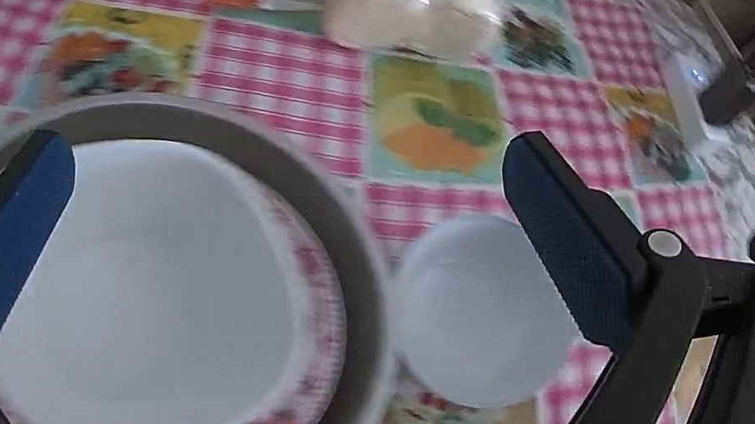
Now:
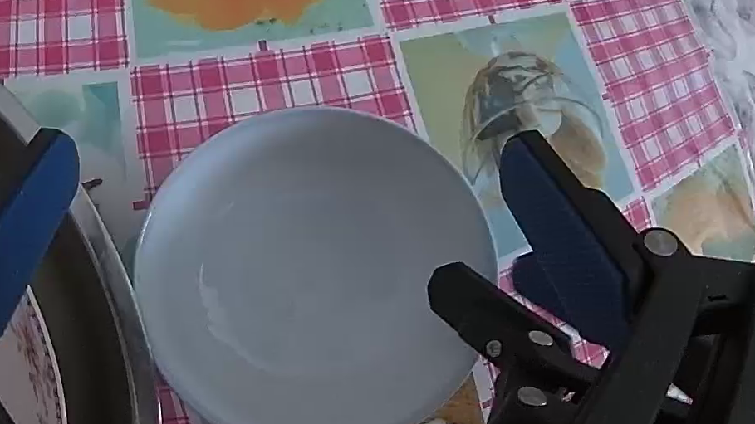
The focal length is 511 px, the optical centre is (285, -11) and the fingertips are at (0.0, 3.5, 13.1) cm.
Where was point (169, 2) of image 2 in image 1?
[393, 145]
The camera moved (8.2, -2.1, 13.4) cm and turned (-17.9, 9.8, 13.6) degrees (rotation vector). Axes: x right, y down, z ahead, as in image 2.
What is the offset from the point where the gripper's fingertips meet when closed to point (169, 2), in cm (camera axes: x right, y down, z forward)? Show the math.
In image 1: (393, 145)
Lens distortion: too large to triangulate
Depth ~ 23.8 cm
Right of the camera = (x - centre x) * depth / focal length = (169 - 285) * 23.8 / 511 = -5.4 cm
Down from the camera = (y - centre y) * depth / focal length = (2 - (-11)) * 23.8 / 511 = 0.6 cm
Offset = (right, down, depth) - fingertips = (-5.4, 0.6, 23.8) - (0.0, 3.5, 13.1) = (-5.4, -2.9, 10.7) cm
Is that point where the fingertips would close? no
